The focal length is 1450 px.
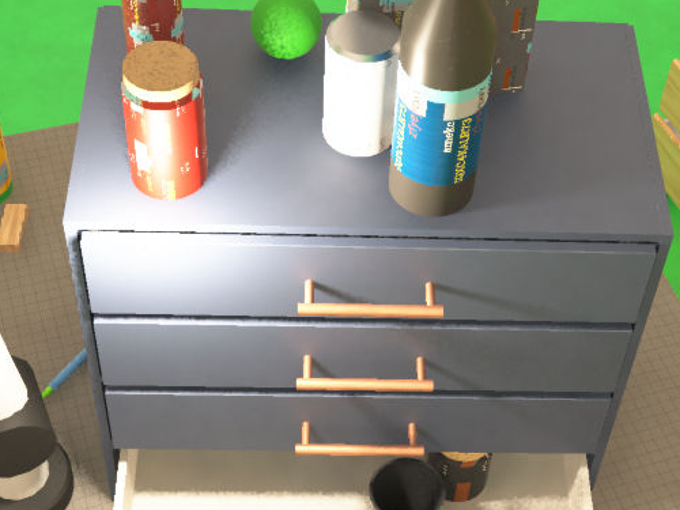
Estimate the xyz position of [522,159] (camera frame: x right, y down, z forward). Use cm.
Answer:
(16.6, -8.6, 130.8)

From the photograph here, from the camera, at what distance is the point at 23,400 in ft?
4.781

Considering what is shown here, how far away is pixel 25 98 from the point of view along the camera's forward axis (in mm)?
2862

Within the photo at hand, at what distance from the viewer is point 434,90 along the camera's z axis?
1.146 meters

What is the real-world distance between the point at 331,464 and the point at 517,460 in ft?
0.692

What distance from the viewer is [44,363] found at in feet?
5.617

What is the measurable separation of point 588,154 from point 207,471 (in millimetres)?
580

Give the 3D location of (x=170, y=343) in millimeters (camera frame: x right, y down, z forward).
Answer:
(-157, 82, 1356)

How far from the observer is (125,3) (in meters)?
1.283

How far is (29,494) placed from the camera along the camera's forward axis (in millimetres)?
1555

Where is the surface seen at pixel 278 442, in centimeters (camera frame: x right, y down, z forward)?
(-6.3, 19.2, 148.6)

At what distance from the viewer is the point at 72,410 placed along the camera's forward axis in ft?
5.484

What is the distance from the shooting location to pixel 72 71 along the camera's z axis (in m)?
2.916

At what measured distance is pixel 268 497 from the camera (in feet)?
5.218
